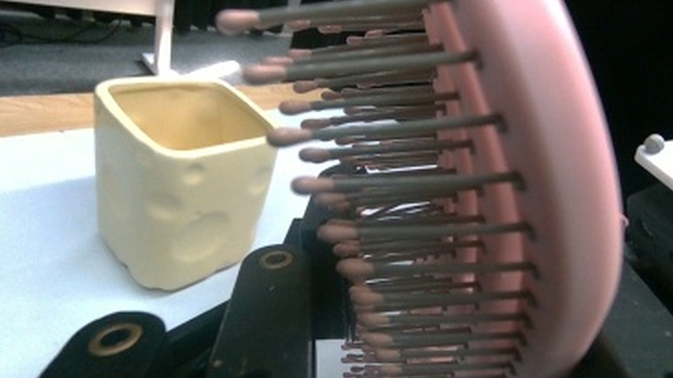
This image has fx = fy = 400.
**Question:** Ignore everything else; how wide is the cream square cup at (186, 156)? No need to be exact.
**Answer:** 10 cm

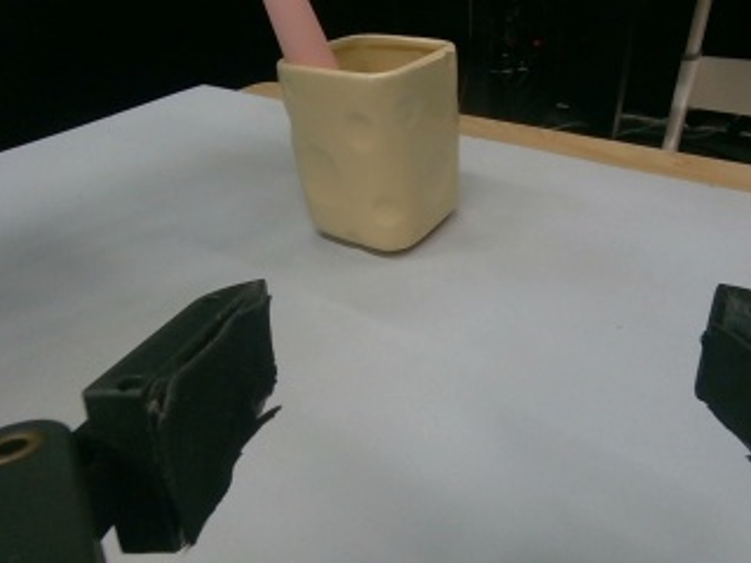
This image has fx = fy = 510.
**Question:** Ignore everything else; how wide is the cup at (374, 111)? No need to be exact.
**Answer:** 10 cm

